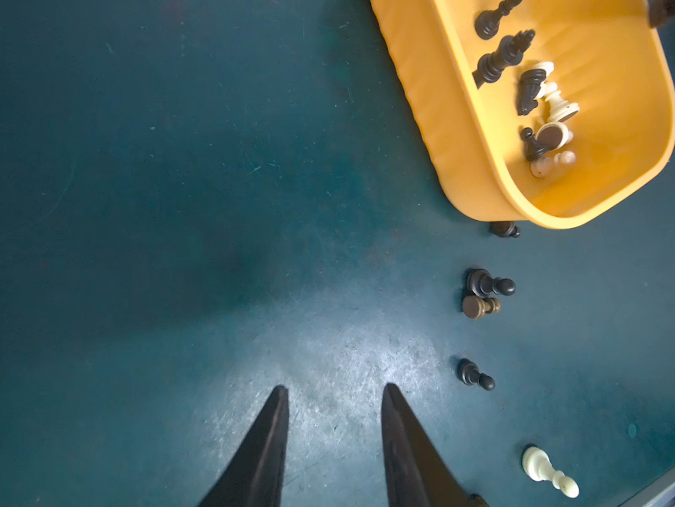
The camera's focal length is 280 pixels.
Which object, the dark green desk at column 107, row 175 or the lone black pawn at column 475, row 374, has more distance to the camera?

Depth comparison of the dark green desk at column 107, row 175 and the lone black pawn at column 475, row 374: the farther is the lone black pawn.

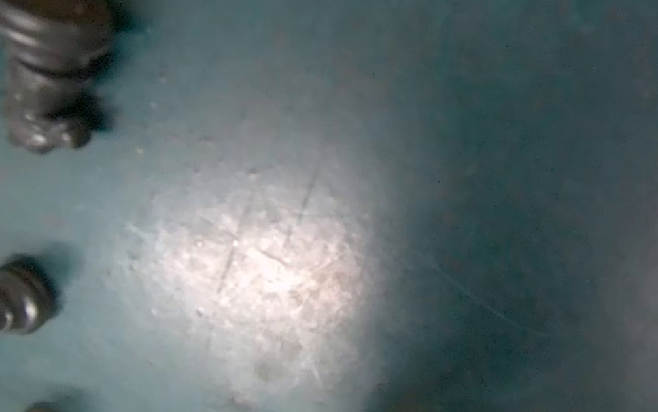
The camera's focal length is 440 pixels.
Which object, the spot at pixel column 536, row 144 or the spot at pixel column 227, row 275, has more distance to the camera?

Depth comparison of the spot at pixel column 536, row 144 and the spot at pixel column 227, row 275: the farther is the spot at pixel column 227, row 275.

